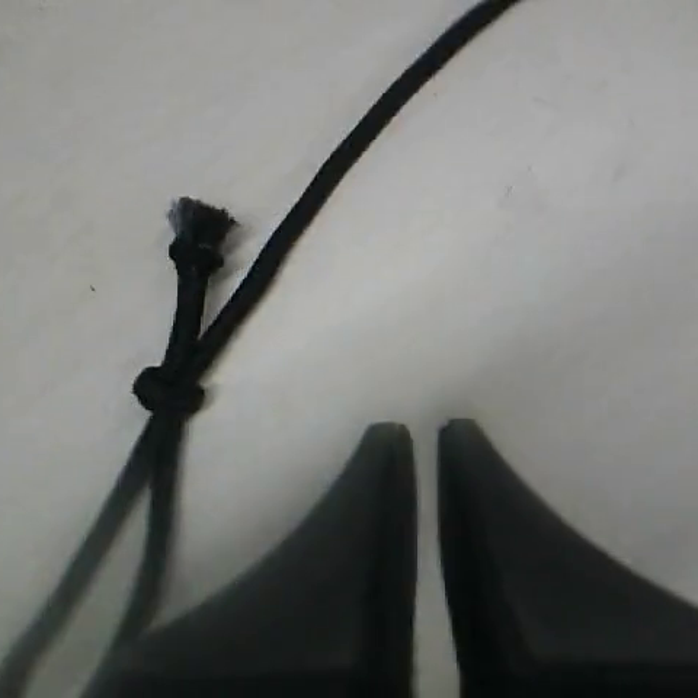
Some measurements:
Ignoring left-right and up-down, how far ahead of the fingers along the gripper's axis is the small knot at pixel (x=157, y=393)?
about 9.9 centimeters

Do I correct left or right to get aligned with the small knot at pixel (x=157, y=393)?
left

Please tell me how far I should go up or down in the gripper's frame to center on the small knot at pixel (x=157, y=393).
down by 2.8 centimeters

